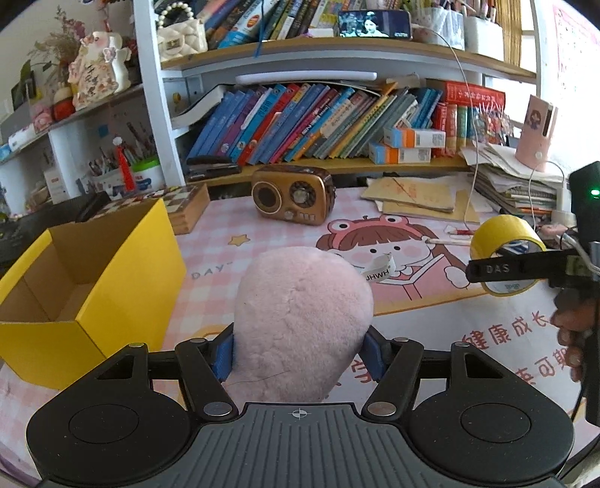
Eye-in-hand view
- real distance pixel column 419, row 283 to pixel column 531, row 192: 36.6 cm
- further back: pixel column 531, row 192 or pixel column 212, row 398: pixel column 531, row 192
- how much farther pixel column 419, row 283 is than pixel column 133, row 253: 8.3 cm
